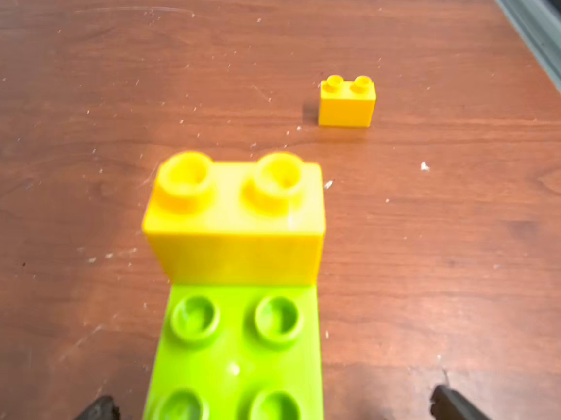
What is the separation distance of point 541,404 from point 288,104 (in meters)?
0.180

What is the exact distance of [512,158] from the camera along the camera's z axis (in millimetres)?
181

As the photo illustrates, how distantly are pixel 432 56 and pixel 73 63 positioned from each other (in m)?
0.256

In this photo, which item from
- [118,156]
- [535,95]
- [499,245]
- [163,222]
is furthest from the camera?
[535,95]

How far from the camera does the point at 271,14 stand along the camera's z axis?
276 millimetres

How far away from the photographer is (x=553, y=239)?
0.152m

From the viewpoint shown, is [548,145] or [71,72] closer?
[548,145]

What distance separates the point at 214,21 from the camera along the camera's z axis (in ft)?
0.880

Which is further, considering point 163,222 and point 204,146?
point 204,146

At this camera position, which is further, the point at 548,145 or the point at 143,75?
the point at 143,75

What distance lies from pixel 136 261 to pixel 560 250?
0.635 feet

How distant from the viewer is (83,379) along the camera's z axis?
12.1cm

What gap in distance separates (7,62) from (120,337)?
0.232 m

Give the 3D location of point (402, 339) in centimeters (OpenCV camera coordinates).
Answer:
(4.8, 4.8, 12.7)

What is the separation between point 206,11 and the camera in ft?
0.917

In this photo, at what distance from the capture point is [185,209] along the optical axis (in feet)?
0.235

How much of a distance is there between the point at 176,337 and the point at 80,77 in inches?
8.54

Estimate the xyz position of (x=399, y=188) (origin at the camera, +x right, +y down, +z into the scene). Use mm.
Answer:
(61, -10, 169)

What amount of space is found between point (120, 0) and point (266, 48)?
15.8 cm

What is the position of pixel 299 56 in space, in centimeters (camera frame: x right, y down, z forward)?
(1.3, -10.2, 23.6)

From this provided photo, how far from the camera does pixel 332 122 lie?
7.66 inches

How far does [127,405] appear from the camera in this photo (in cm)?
11.5

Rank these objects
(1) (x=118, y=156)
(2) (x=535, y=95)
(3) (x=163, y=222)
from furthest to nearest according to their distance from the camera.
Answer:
(2) (x=535, y=95) → (1) (x=118, y=156) → (3) (x=163, y=222)
